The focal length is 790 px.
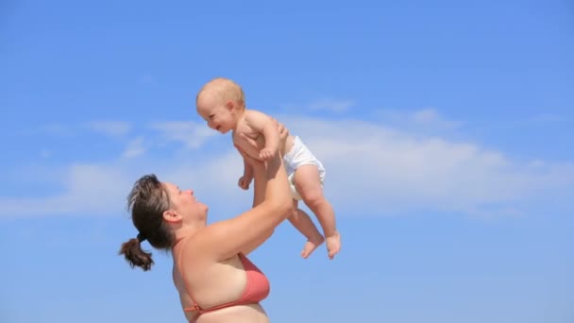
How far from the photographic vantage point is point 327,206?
7273mm

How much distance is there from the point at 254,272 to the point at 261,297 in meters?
0.20

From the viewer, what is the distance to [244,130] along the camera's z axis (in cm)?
670

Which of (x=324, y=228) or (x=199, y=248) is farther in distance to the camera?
(x=324, y=228)

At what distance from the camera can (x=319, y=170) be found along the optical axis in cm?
734

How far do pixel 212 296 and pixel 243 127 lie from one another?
1.45 metres

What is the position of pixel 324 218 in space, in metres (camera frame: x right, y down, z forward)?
(0.34, 0.53, 7.31)

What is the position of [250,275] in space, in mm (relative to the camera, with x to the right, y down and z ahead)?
(-288, 901, 6273)

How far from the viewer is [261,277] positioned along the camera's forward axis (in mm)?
6348

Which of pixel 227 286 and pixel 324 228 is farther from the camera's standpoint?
pixel 324 228

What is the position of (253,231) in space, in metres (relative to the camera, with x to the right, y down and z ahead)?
(-0.26, 0.55, 6.21)

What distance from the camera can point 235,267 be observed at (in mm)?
6258

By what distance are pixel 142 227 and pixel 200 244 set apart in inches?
24.4

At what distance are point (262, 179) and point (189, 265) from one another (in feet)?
3.63

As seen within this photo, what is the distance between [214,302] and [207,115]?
159cm

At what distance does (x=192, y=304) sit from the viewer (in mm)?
6395

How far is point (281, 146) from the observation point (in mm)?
7191

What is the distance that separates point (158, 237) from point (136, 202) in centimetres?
34

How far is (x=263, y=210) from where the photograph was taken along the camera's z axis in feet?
20.6

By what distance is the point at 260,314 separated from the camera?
6.29m
